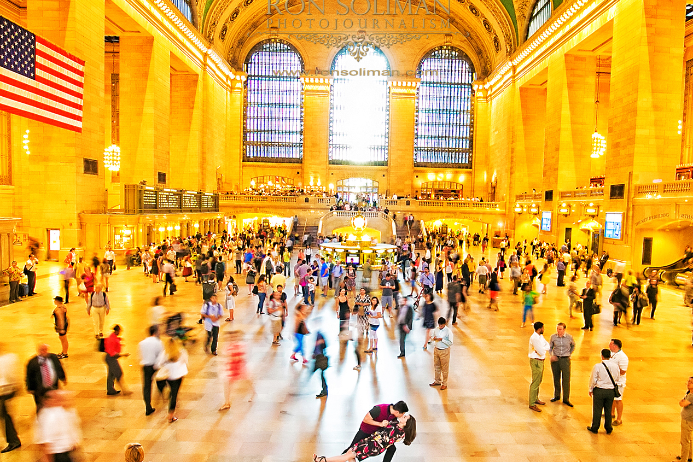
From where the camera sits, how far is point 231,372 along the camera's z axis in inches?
252

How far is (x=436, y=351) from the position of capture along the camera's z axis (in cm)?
723

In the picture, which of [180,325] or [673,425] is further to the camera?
[180,325]

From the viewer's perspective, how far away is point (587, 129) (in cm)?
2789

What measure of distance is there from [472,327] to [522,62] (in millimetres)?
28146

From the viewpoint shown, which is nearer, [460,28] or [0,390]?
[0,390]

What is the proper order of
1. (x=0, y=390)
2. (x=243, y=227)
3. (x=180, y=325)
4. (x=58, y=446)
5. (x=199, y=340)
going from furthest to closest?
(x=243, y=227) → (x=199, y=340) → (x=180, y=325) → (x=0, y=390) → (x=58, y=446)

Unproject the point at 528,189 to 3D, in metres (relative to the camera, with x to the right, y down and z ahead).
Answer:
(12.94, -2.89, 35.40)

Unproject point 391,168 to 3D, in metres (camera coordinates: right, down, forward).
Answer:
(4.21, -5.76, 46.61)

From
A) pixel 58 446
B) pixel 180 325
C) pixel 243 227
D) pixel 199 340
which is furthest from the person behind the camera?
pixel 243 227

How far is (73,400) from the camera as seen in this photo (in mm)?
6675

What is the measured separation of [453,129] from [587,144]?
20251 millimetres

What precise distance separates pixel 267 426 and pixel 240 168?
42910mm

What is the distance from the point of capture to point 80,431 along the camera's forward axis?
18.3 feet

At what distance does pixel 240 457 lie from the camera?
17.5 feet

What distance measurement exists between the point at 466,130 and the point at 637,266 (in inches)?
1167

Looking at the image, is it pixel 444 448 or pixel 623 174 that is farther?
pixel 623 174

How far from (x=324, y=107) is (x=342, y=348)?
1546 inches

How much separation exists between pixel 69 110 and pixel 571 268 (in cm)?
2020

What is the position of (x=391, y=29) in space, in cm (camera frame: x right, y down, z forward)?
(388, -1701, 4325)

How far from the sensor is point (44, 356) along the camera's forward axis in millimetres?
5540

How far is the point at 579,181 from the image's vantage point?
92.8ft

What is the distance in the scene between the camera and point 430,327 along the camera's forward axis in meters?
9.06
